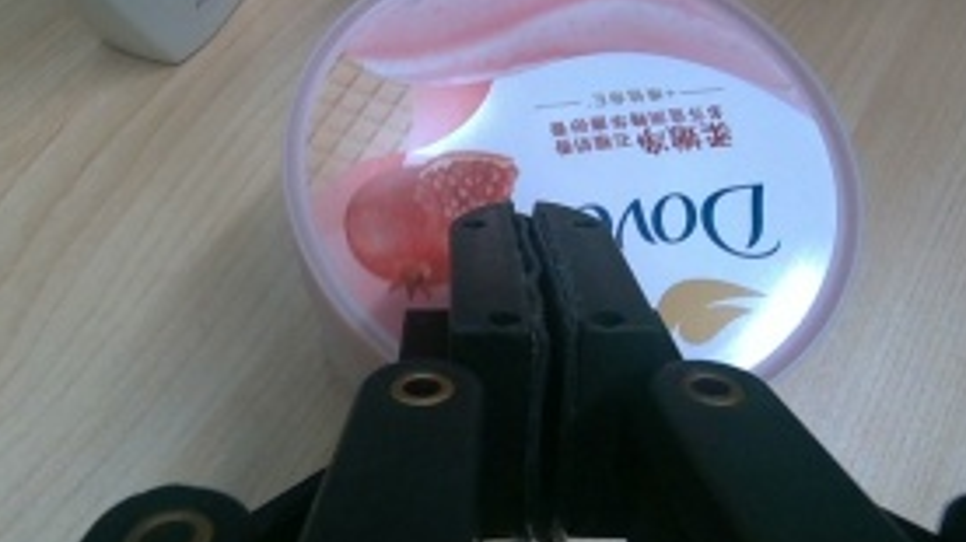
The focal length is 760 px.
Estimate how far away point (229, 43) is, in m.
0.22
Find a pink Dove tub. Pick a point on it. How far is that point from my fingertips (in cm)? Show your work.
Where the fingertips would meet: pixel (516, 295), depth ≈ 11.4 cm
Pink Dove tub: pixel (540, 71), depth ≈ 13.3 cm
Ahead = object depth - fingertip depth = 13.3 - 11.4 = 1.9 cm
Right of the fingertips ≈ 0.6 cm
Down from the fingertips ≈ -3.8 cm
Distance = sqrt(ahead^2 + right^2 + down^2) = sqrt(1.9^2 + 0.6^2 + (-3.8)^2) = 4.3 cm
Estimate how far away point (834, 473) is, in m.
0.06
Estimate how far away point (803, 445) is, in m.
0.06
